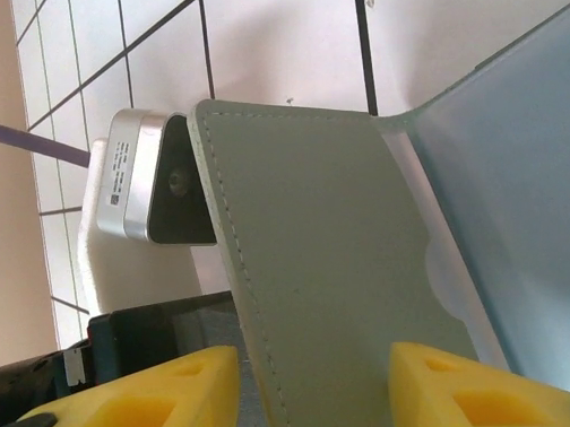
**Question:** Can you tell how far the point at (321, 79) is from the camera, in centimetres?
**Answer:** 16.9 cm

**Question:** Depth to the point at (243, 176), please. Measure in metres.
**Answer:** 0.099 m

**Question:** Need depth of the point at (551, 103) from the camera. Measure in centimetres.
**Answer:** 11.0 cm

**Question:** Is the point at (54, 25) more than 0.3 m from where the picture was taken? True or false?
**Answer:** true

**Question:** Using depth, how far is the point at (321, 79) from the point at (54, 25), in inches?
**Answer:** 13.9 in

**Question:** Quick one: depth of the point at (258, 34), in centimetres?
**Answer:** 19.4 cm

